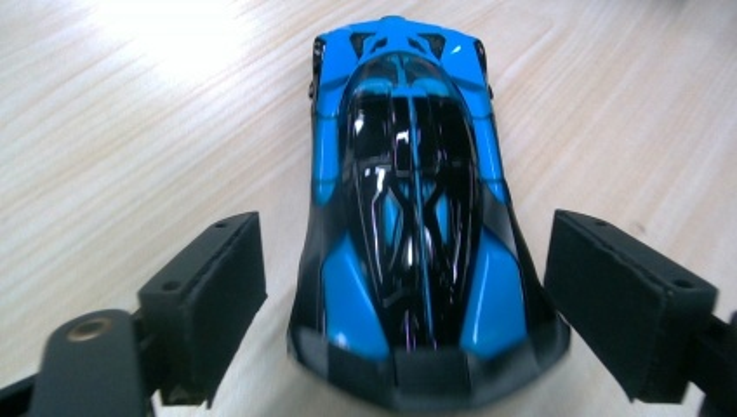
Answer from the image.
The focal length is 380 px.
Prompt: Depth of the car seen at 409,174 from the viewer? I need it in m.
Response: 0.110 metres.

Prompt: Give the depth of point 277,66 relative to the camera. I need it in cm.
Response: 17.1 centimetres.

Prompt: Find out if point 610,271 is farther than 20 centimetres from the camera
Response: No.

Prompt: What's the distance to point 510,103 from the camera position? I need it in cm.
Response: 16.4 centimetres.

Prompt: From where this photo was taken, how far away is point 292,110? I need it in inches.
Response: 6.3 inches.

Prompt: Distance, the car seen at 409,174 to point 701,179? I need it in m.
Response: 0.128 metres.

